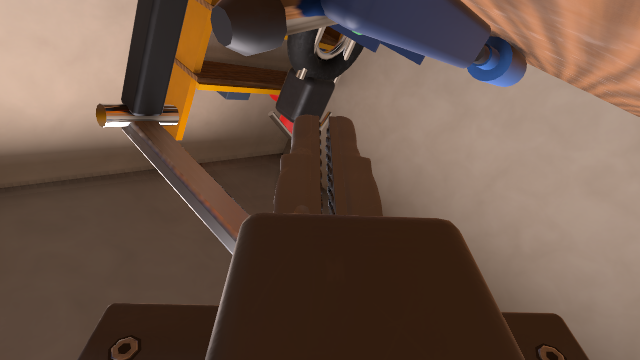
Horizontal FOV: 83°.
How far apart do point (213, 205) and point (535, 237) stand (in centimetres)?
337.2

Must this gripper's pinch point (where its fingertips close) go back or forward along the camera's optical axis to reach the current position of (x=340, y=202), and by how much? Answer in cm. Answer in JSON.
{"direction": "back", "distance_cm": 5.9}

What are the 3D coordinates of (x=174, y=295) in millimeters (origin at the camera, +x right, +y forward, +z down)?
(-959, 2379, 761)

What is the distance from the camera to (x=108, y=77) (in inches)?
101.55

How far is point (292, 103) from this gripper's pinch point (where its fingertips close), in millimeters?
2690

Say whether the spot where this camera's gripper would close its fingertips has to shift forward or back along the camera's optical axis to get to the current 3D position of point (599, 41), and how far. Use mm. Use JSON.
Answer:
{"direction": "forward", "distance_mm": 121}

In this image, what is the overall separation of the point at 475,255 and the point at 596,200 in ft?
3.56

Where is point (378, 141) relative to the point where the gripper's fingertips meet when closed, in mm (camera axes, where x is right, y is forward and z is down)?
(633, 3748, -395)

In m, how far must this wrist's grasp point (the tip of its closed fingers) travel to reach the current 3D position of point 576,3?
0.18

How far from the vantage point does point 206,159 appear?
12.520 ft

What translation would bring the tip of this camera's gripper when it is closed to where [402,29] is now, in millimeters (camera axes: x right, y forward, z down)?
(43, 28, -59)

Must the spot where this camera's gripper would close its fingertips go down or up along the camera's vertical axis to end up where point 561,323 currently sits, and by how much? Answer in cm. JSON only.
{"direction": "down", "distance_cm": 4.7}

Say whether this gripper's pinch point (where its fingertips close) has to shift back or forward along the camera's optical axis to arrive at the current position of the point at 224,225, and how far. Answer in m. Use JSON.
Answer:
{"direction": "forward", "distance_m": 0.298}

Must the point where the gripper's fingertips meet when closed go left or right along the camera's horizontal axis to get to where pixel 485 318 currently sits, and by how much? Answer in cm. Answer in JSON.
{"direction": "right", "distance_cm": 1.6}

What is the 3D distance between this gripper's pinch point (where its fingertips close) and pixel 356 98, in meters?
3.95

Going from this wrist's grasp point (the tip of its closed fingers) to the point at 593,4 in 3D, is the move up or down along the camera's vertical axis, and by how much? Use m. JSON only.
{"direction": "up", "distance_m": 0.075}

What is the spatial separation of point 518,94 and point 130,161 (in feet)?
11.10

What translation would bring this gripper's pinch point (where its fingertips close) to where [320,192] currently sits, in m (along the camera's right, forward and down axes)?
(-0.001, -0.055, 0.026)

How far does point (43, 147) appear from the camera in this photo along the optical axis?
2549mm

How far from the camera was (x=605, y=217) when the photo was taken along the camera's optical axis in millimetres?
2831
